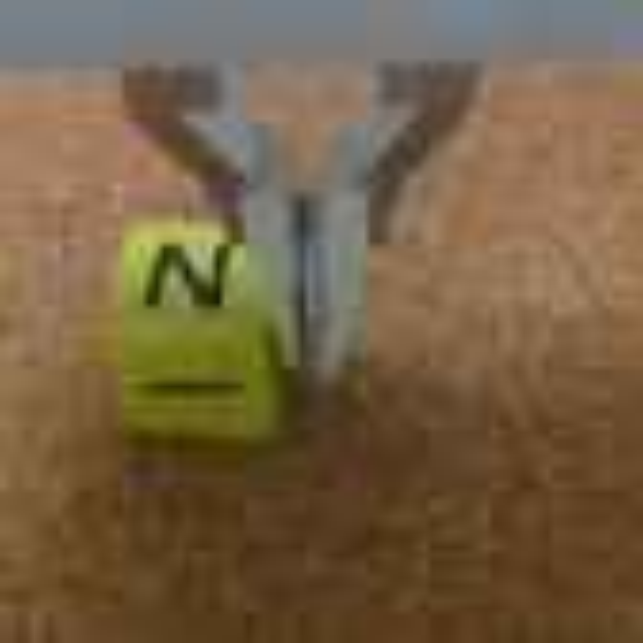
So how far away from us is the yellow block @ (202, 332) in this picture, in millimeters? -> 163 mm
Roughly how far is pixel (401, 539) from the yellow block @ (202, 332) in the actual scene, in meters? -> 0.060 m
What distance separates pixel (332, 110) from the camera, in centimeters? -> 26.7 cm
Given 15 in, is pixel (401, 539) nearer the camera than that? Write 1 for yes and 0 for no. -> 1
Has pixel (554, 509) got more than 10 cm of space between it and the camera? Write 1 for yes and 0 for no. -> 1
